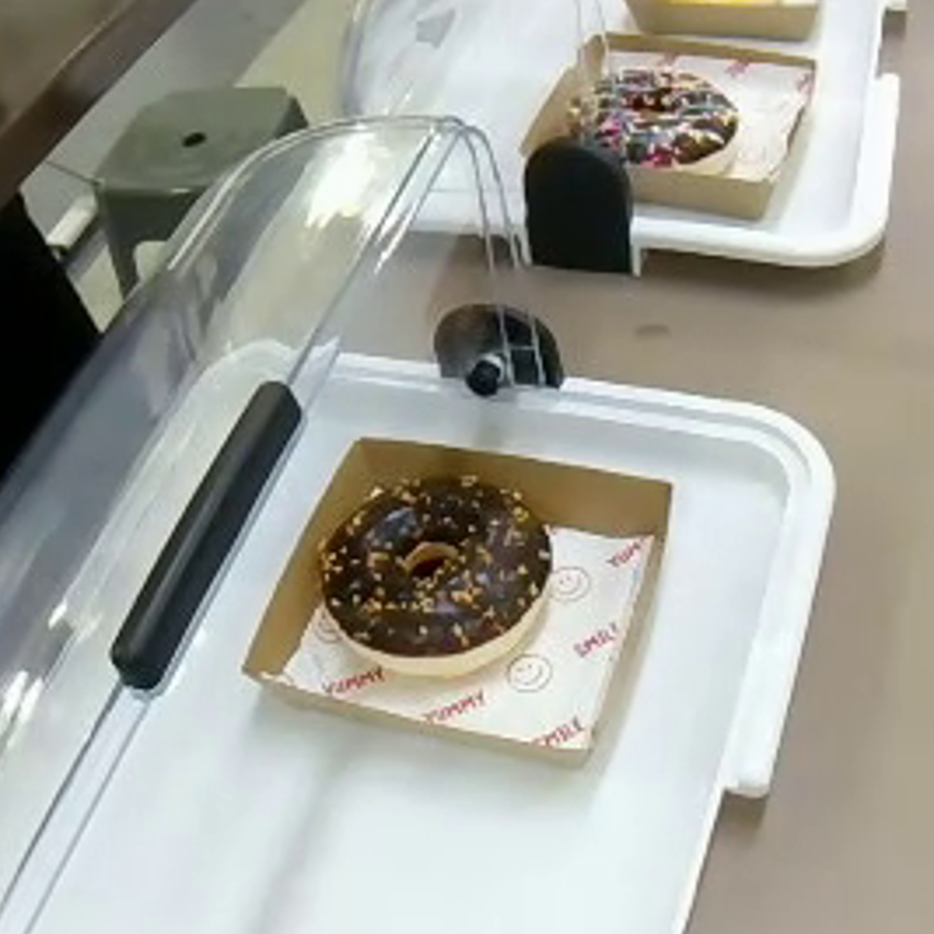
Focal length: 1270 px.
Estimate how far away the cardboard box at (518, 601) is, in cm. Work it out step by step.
True span ≈ 14.5 cm
Edges: (296, 553), (641, 629)
Span in the image = √((641 − 296)² + (629 − 553)²) = 353 px
Depth = focal length × true span / span in the image = 1270 × 14.5 / 353 = 52.2 cm
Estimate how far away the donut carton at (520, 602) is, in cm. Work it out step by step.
True span ≈ 14.6 cm
Edges: (296, 553), (644, 630)
Span in the image = √((644 − 296)² + (630 − 553)²) = 356 px
Depth = focal length × true span / span in the image = 1270 × 14.6 / 356 = 52.1 cm
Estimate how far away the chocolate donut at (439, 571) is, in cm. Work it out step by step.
True span ≈ 8.9 cm
Edges: (323, 575), (547, 575)
Span in the image = 547 − 323 = 224 px
Depth = focal length × true span / span in the image = 1270 × 8.9 / 224 = 50.5 cm
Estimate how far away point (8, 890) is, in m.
0.29
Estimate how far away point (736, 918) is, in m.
0.42
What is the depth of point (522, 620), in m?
0.48
